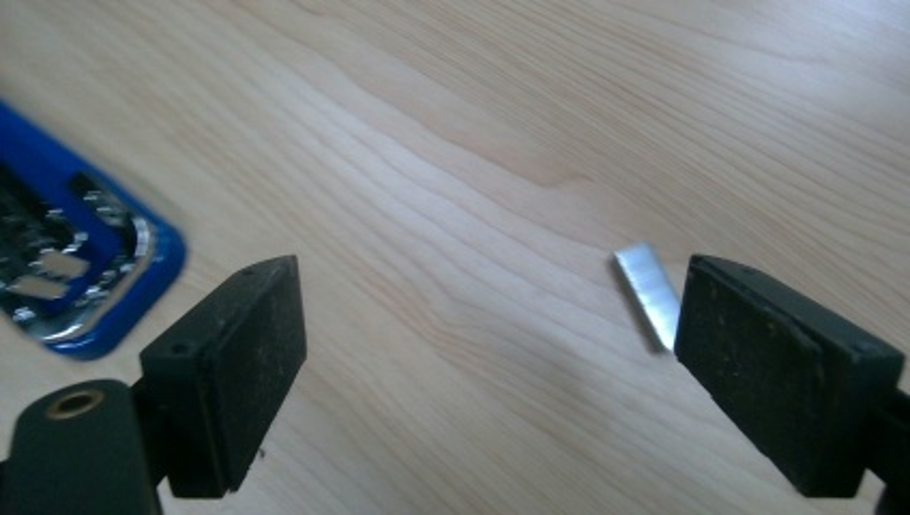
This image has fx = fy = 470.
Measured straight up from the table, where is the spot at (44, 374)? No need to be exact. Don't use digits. zero centimetres
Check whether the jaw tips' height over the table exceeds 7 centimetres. nope
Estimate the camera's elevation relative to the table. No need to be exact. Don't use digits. sixteen centimetres
